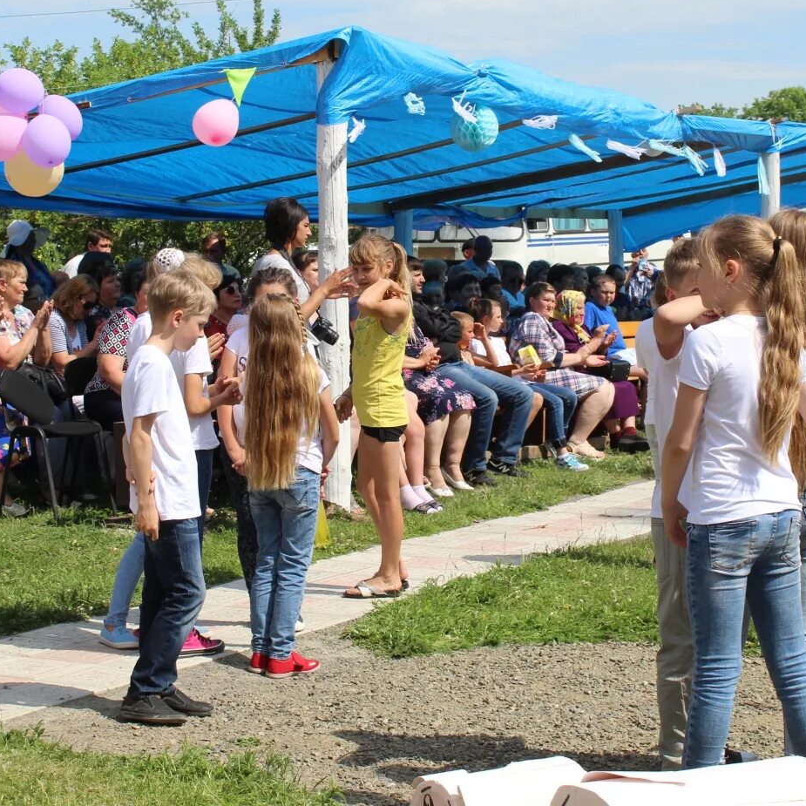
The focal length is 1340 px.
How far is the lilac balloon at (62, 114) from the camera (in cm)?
862.5
